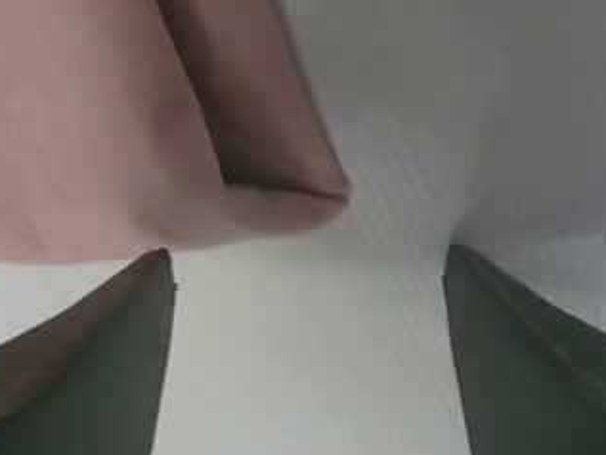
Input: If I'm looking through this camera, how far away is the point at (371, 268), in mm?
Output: 167
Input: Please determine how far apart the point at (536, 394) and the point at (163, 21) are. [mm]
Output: 94
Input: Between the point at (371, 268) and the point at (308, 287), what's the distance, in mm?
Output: 21
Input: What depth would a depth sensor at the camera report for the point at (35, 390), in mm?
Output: 83
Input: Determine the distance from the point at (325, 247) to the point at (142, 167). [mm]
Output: 45
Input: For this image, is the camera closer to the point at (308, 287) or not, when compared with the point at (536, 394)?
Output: no
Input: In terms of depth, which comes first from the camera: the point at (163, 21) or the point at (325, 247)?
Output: point at (163, 21)
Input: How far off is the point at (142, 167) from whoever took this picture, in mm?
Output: 154
